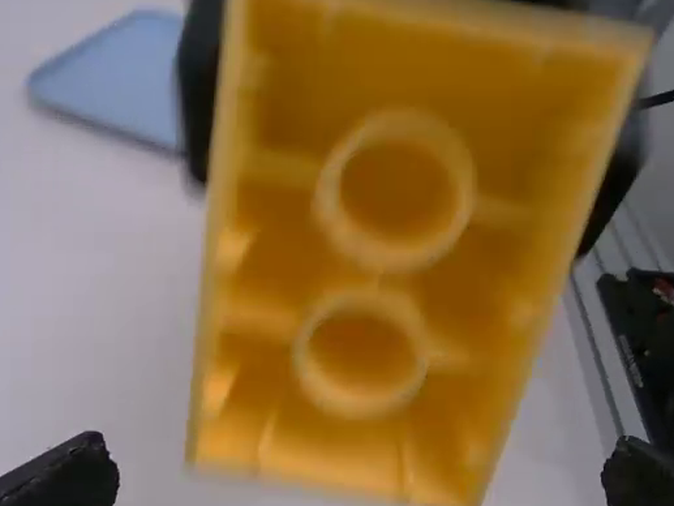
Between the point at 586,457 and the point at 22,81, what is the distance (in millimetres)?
569

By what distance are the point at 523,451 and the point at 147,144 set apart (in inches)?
15.71

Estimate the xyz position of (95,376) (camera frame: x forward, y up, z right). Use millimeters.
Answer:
(289, -70, -137)

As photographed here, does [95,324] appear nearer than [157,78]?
Yes

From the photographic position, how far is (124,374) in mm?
296

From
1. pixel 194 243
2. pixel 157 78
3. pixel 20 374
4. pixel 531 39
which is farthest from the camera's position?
pixel 157 78

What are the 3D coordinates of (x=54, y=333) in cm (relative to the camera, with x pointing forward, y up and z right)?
(30.2, -4.7, -16.6)

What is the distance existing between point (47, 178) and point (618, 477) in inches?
16.56

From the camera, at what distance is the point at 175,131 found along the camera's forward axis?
48.5cm

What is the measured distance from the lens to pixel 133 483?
0.253 m

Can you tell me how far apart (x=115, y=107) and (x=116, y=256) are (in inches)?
7.54

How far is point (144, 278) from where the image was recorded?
1.158ft

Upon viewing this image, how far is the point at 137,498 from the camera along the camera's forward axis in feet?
0.815

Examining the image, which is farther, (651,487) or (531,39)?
(651,487)

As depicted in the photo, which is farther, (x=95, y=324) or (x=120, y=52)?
(x=120, y=52)

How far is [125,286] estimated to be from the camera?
34.3 cm

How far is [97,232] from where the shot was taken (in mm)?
370

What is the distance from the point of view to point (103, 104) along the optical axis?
0.480 m

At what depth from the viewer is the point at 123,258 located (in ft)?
1.178

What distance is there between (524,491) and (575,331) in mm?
183

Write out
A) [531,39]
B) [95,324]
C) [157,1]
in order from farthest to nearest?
[157,1]
[95,324]
[531,39]

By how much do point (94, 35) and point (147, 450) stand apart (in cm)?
48.1

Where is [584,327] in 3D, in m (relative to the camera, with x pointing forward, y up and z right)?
(0.446, -0.068, 0.223)
